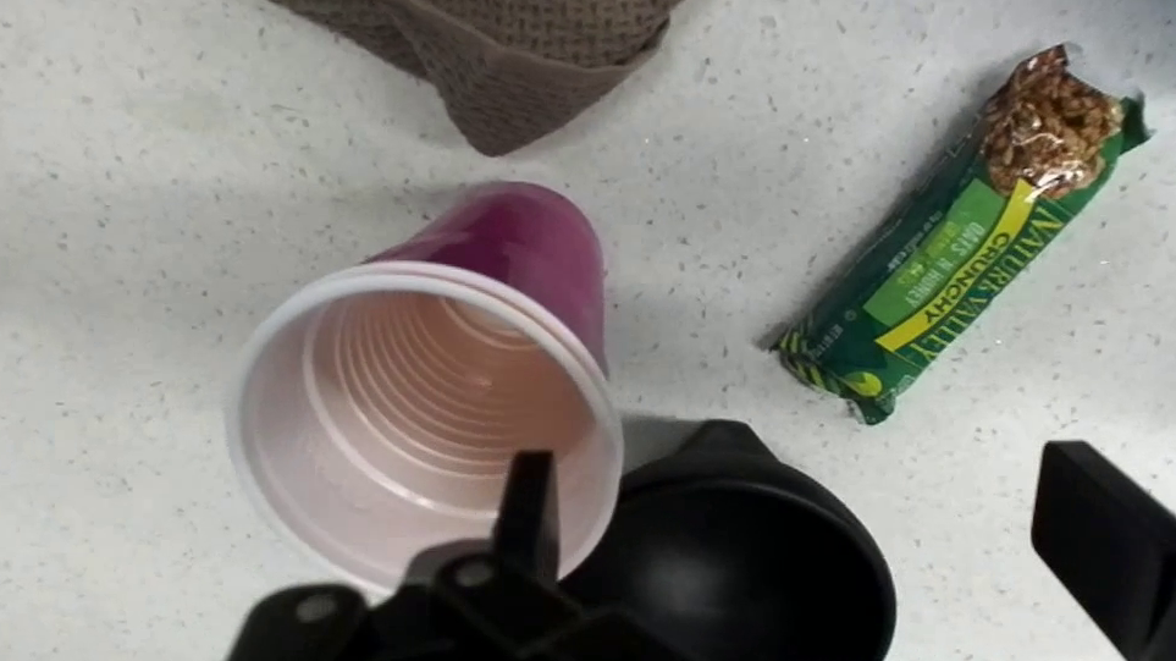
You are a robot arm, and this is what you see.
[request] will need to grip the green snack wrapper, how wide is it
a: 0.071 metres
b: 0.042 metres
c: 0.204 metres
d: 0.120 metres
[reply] b
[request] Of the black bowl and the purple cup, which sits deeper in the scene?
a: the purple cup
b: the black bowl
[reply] b
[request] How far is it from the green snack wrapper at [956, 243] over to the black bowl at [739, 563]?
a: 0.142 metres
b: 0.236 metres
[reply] a
